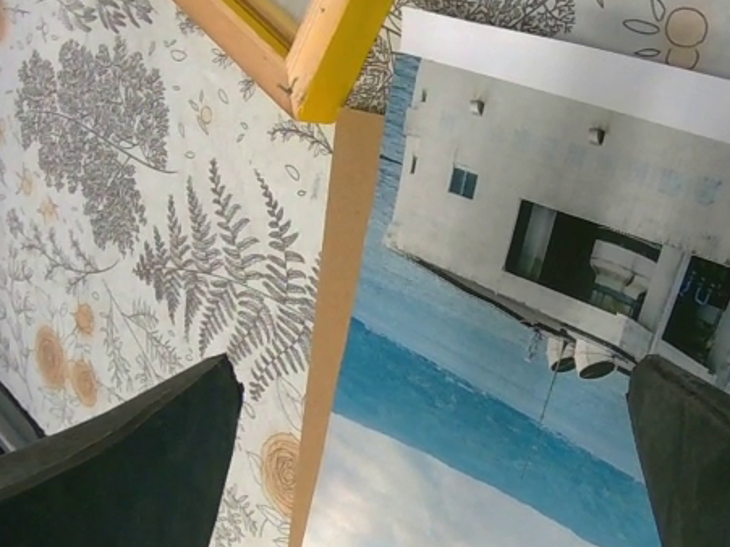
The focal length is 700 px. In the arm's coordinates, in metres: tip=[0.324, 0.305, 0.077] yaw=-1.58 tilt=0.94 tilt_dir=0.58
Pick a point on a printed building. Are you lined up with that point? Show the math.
Printed building: at (654, 241)
Spot straight below the gripper: (575, 323)
Gap right in the picture: about 0.023 m
Gap up in the picture: about 0.025 m
Picture right, in the arm's axes = (cos(yaw), sin(yaw)) = (cos(-1.58), sin(-1.58)) = (-0.009, -1.000)
Picture up, in the arm's axes = (-sin(yaw), cos(yaw)) = (1.000, -0.009)
Move = gap right * picture right + gap up * picture up = 0.023 * (-0.009, -1.000) + 0.025 * (1.000, -0.009) = (0.025, -0.023) m
New position = tip + move = (0.324, 0.305) + (0.025, -0.023) = (0.349, 0.282) m
Distance to move = sqrt(0.025^2 + (-0.023)^2) = 0.034 m
Lined up (within 0.02 m)? 0.034 >= 0.02, so no
